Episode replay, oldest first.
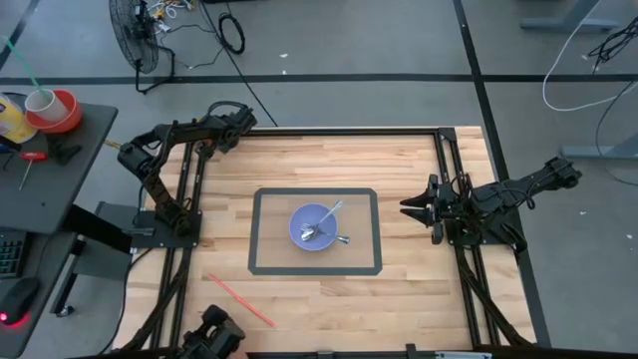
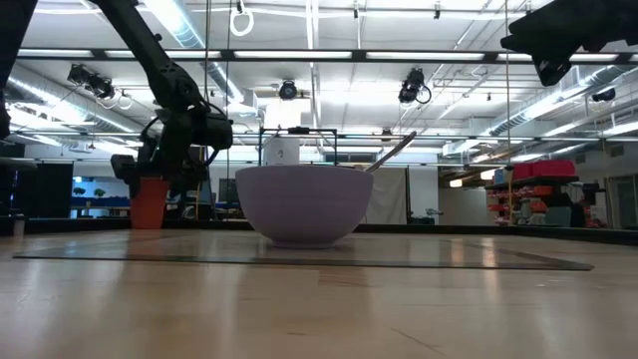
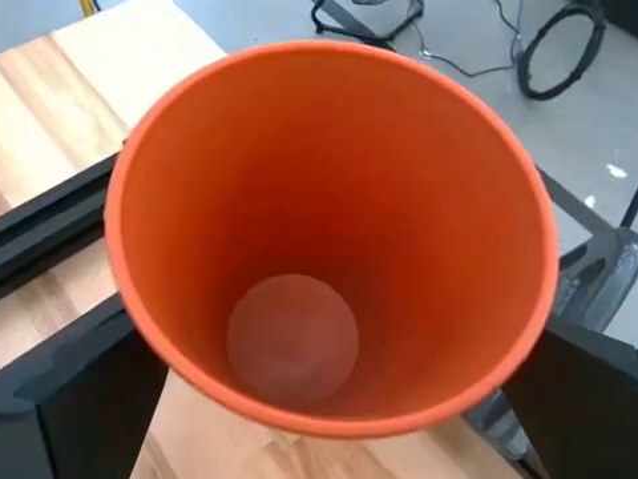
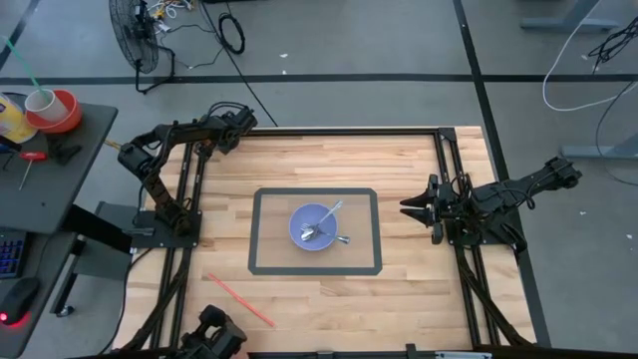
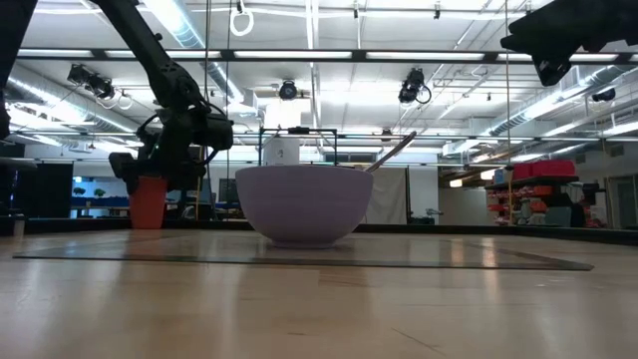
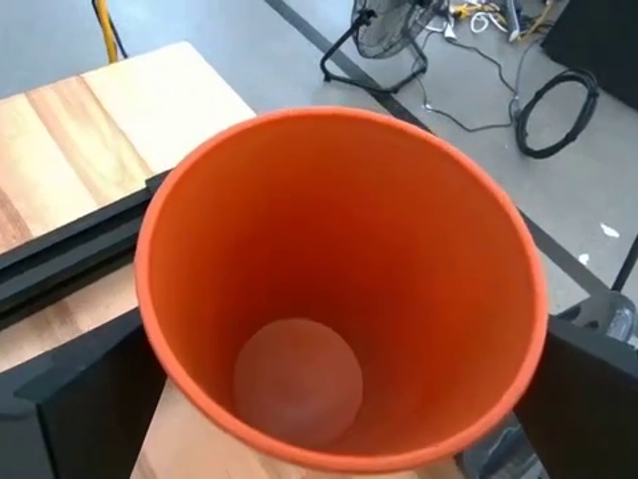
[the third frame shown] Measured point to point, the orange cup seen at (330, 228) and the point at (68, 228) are 10.6 cm apart.
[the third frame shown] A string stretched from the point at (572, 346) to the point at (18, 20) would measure 183.4 cm.
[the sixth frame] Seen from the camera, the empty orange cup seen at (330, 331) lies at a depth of 16.3 cm.
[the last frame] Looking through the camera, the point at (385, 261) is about 12.6 cm away.
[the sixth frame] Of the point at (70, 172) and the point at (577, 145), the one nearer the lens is the point at (70, 172).
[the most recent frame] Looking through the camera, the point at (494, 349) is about 8.7 cm away.
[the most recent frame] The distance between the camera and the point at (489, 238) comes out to 9.5 cm.
